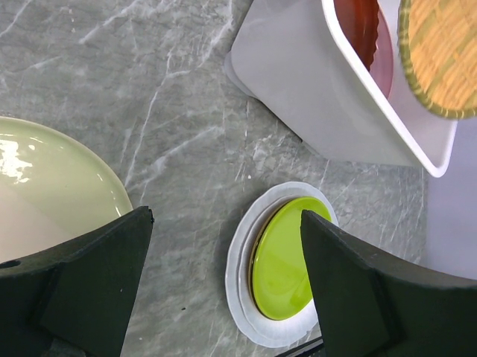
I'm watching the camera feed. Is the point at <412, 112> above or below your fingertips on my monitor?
above
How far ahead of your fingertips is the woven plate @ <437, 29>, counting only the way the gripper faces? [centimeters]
16.4 centimeters
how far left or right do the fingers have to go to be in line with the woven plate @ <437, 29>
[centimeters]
right: 16.6 centimeters
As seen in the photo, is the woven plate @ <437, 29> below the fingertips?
no
